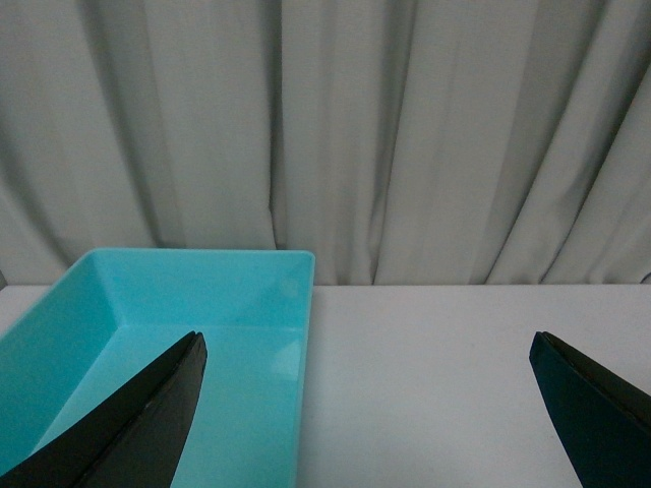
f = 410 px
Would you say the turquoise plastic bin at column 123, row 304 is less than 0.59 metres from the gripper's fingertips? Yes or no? Yes.
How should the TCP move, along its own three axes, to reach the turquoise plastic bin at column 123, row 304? 0.239 metres left / 0.215 metres down / 0.291 metres forward.
